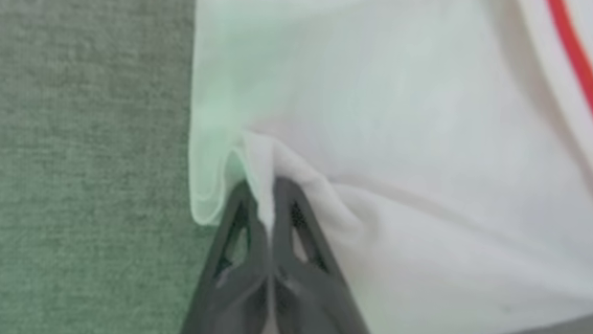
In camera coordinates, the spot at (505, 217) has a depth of 108 millimeters.
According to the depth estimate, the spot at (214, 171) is 97 millimeters from the camera.
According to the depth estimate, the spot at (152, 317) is 104 millimeters from the camera.
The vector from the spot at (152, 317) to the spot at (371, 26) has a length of 72 millimeters.
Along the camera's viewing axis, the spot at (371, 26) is 91 millimeters out.
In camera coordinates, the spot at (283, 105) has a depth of 95 millimeters.
